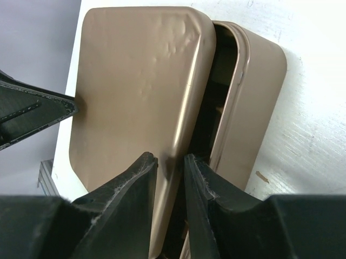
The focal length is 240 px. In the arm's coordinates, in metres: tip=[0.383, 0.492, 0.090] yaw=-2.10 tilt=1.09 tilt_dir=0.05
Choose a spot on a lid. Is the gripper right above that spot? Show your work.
Lid: pixel (136, 81)
Where the gripper would land: (169, 157)
Error right in the picture ≈ -0.029 m
Error up in the picture ≈ 0.051 m
Picture right, in the arm's axes = (cos(yaw), sin(yaw)) = (cos(-2.10), sin(-2.10)) = (-0.505, -0.863)
Picture up, in the arm's axes = (-sin(yaw), cos(yaw)) = (0.863, -0.505)
Move = error right × picture right + error up × picture up = -0.029 × (-0.505, -0.863) + 0.051 × (0.863, -0.505) = (0.059, -0.001) m
New position = tip + move = (0.383, 0.492) + (0.059, -0.001) = (0.442, 0.491) m
Distance to move = √(0.059² + (-0.001)²) = 0.059 m
Lined up (within 0.02 m)? 0.059 ≥ 0.02, so no
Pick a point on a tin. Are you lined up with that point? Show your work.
Tin: pixel (257, 97)
Where the gripper would land: (169, 157)
Error right in the picture ≈ 0.041 m
Error up in the picture ≈ 0.038 m
Picture right, in the arm's axes = (cos(yaw), sin(yaw)) = (cos(-2.10), sin(-2.10)) = (-0.505, -0.863)
Picture up, in the arm's axes = (-sin(yaw), cos(yaw)) = (0.863, -0.505)
Move = error right × picture right + error up × picture up = 0.041 × (-0.505, -0.863) + 0.038 × (0.863, -0.505) = (0.012, -0.055) m
New position = tip + move = (0.383, 0.492) + (0.012, -0.055) = (0.395, 0.437) m
Distance to move = √(0.012² + (-0.055)²) = 0.056 m
Lined up (within 0.02 m)? 0.056 ≥ 0.02, so no
